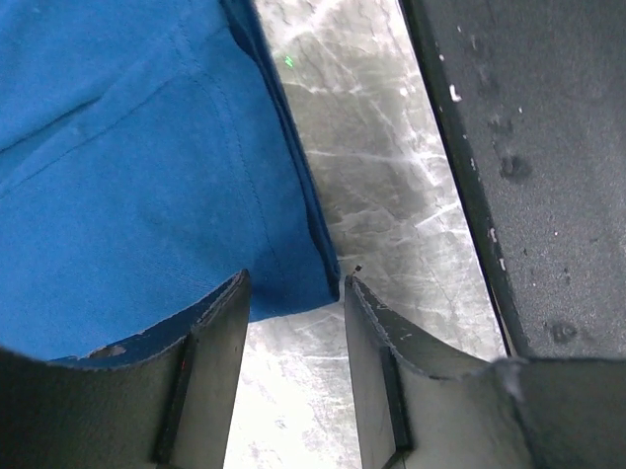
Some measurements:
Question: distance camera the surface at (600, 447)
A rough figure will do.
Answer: 29 mm

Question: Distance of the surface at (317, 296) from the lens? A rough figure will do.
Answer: 162 mm

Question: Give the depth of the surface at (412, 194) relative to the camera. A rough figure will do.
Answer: 148 mm

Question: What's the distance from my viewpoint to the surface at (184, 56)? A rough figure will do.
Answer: 160 mm

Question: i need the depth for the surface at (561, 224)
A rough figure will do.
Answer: 131 mm

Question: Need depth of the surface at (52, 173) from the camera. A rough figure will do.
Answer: 190 mm

